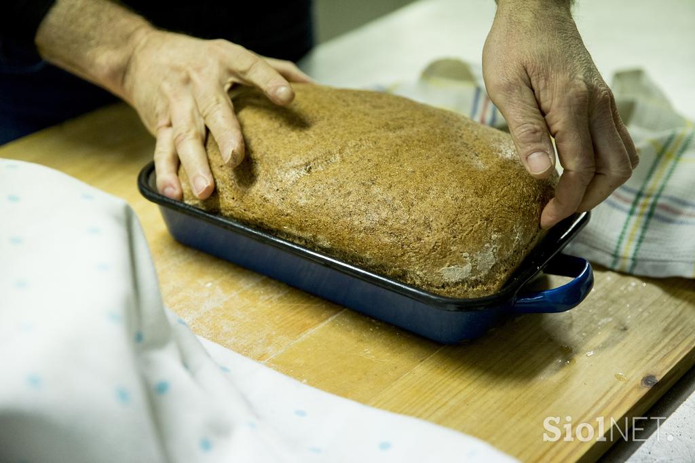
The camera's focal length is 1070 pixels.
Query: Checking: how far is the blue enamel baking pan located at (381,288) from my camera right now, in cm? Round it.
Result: 76
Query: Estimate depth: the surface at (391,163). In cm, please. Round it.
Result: 80
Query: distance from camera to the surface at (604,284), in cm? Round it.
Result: 85
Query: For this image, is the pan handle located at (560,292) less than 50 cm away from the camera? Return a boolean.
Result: false
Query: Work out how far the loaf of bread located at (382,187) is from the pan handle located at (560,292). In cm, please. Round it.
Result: 15
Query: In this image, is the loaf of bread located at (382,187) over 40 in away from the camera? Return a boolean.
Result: false
